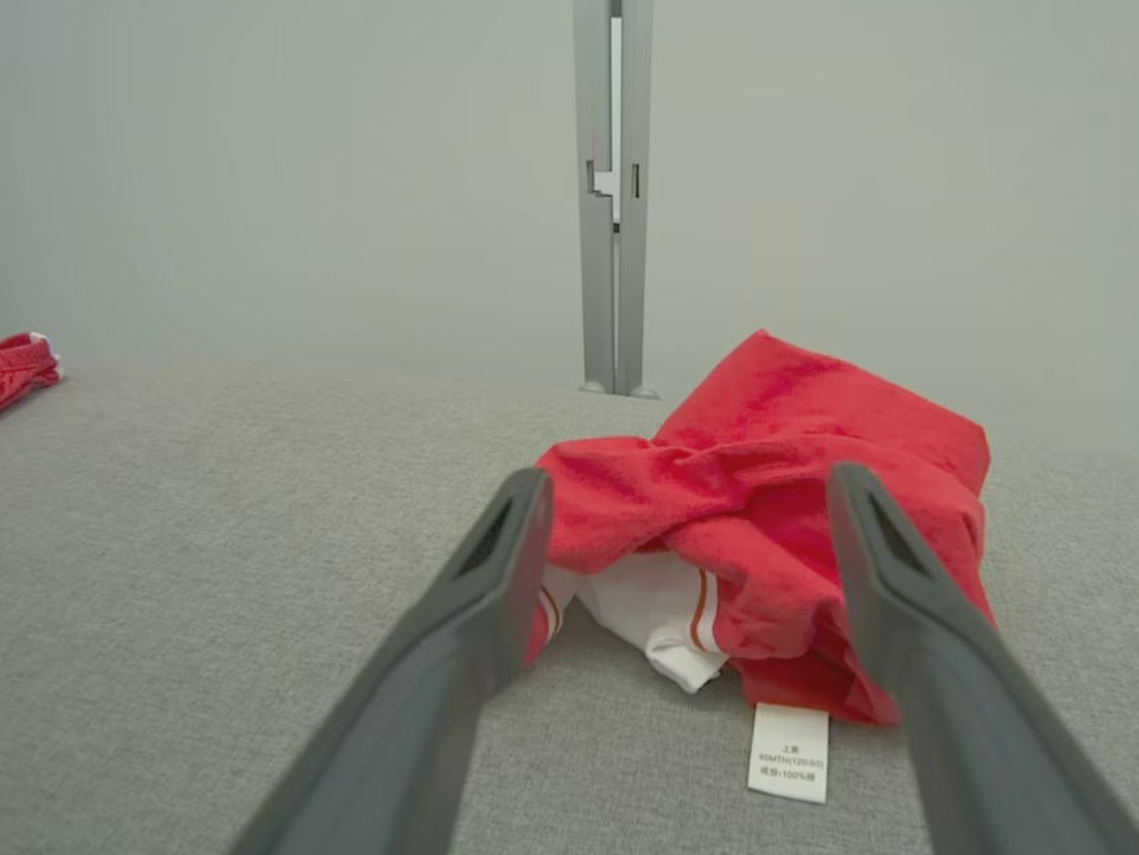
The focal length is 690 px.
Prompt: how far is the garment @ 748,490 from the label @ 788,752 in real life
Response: 9.2 centimetres

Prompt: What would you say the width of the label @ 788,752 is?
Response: 2.6 centimetres

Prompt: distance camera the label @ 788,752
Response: 23.9 centimetres

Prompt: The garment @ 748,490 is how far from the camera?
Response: 25.1 centimetres

